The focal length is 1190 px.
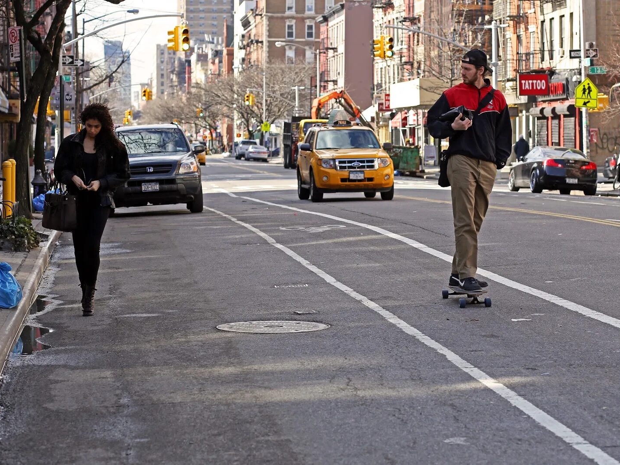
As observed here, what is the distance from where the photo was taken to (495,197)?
101 ft

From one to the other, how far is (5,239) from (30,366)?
7.29 metres

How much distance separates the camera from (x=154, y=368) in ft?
25.5

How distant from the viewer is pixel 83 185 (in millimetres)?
10129

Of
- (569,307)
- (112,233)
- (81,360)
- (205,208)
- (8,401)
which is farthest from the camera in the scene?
(205,208)

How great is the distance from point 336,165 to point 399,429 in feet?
72.4

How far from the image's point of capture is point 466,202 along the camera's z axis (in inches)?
398

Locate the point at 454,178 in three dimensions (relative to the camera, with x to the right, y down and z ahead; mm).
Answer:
(1239, -463, 10185)

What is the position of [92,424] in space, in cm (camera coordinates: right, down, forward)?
(-115, 101, 625)

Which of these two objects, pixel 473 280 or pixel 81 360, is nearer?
pixel 81 360

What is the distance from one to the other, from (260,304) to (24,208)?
440 inches

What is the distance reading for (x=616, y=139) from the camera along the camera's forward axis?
56.3m

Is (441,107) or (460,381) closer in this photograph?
(460,381)

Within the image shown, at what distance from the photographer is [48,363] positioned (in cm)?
808

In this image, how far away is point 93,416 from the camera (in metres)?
6.42

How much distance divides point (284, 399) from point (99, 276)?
23.0 feet

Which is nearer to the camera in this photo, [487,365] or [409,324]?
[487,365]

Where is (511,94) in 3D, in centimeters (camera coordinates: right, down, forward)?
(1103, -755, 6505)

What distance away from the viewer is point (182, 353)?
8281 millimetres

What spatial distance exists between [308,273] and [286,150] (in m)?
60.0

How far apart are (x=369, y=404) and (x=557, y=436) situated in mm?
1161

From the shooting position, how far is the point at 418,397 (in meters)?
6.67

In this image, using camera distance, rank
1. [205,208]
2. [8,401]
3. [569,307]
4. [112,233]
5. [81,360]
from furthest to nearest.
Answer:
1. [205,208]
2. [112,233]
3. [569,307]
4. [81,360]
5. [8,401]
